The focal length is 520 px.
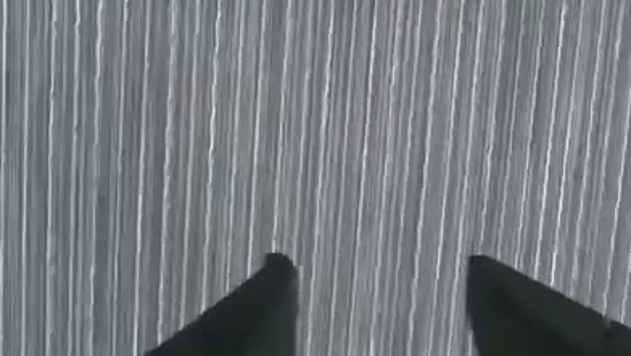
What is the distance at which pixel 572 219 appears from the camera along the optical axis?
6.94 inches

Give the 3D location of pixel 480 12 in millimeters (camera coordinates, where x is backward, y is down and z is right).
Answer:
(-168, -53, 53)

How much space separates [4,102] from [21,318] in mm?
66

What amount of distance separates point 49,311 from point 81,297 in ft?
0.035

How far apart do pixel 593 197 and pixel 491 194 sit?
0.037m

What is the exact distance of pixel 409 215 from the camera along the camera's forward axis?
17.1 centimetres

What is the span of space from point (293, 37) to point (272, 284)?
0.095m

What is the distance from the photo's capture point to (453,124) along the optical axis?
17.0 cm

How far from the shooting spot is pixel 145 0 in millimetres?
160

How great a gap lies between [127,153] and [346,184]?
2.68 inches

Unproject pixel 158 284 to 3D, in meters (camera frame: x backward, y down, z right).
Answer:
(-0.166, 0.033, -0.049)

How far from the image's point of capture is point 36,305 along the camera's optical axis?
164mm

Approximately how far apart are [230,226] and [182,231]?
0.015 meters

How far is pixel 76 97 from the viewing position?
160 mm

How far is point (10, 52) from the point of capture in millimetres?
158

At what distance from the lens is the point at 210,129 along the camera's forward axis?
16.4cm

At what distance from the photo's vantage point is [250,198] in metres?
0.167

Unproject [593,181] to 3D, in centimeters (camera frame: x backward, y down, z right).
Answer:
(-17.6, 0.1, 9.5)
